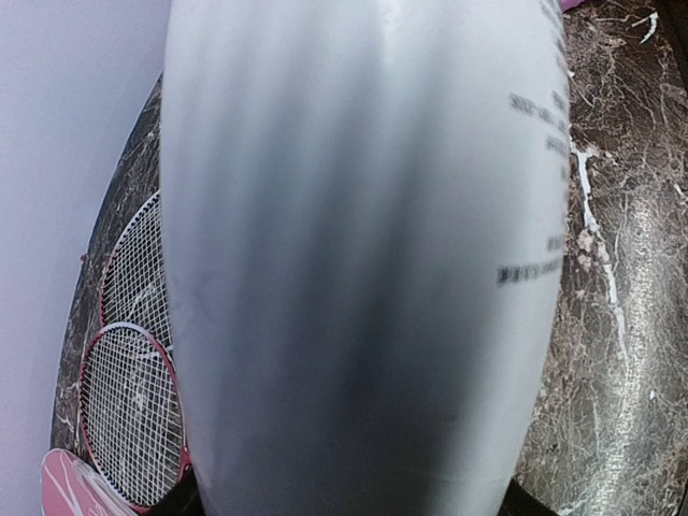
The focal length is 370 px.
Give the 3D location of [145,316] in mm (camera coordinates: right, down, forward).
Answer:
(-203, 61, 359)

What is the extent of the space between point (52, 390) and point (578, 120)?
746 mm

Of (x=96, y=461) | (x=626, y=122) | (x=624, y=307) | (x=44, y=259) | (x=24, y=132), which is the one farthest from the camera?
(x=44, y=259)

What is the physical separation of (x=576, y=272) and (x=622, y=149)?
9.7 cm

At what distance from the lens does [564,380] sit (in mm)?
177

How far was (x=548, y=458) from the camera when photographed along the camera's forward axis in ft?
0.546

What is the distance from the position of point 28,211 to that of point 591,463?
68.0 centimetres

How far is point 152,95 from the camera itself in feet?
1.738

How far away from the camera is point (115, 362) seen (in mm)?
360

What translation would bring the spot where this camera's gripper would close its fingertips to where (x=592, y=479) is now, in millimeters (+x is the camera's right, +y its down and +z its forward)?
(146, 73, 56)

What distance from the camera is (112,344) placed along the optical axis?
0.367 meters

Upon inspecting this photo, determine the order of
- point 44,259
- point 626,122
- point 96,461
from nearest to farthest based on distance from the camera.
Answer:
point 626,122, point 96,461, point 44,259

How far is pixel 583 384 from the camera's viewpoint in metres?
0.170

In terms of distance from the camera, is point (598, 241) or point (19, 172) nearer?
point (598, 241)

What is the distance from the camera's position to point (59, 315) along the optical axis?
46.8cm

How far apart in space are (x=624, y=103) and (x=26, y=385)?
792 mm

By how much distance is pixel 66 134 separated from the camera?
0.445 meters

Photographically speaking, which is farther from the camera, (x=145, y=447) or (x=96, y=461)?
(x=96, y=461)

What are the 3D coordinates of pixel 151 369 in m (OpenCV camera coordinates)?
(-0.186, 0.111, 0.331)

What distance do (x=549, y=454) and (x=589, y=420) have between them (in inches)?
1.18

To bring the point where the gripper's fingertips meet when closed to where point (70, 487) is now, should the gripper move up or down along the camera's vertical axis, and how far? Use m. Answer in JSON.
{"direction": "down", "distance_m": 0.252}

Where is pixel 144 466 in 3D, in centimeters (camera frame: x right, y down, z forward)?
(-19.5, 21.1, 30.2)

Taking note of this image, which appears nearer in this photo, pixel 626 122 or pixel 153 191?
pixel 626 122

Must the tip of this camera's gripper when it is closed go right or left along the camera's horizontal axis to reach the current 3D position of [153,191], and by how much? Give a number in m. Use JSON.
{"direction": "left", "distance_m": 0.231}

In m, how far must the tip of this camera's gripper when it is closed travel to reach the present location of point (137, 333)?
0.340

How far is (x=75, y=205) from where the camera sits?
0.479 metres

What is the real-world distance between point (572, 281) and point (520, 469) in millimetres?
116
